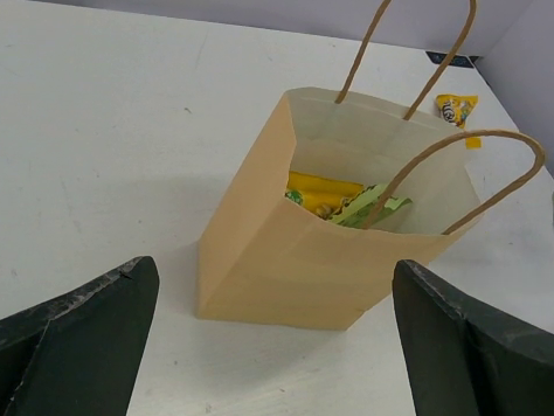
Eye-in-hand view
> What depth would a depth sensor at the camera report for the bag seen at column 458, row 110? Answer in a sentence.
The bag seen at column 458, row 110 appears at a camera distance of 69.7 cm.
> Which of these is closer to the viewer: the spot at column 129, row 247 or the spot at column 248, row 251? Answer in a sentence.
The spot at column 129, row 247 and the spot at column 248, row 251 differ in depth, and the closer of them is the spot at column 248, row 251.
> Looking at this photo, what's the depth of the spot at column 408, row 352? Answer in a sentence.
In this image, the depth of the spot at column 408, row 352 is roughly 12.9 cm.
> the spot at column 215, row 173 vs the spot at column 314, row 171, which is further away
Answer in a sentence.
Comparing the spot at column 215, row 173 with the spot at column 314, row 171, the object at greater depth is the spot at column 215, row 173.
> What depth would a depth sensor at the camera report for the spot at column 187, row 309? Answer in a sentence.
The z-distance from the camera to the spot at column 187, row 309 is 40.8 cm.
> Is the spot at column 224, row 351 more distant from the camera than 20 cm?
yes
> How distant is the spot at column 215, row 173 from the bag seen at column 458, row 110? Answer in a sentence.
The Euclidean distance from the bag seen at column 458, row 110 to the spot at column 215, row 173 measures 41.1 cm.
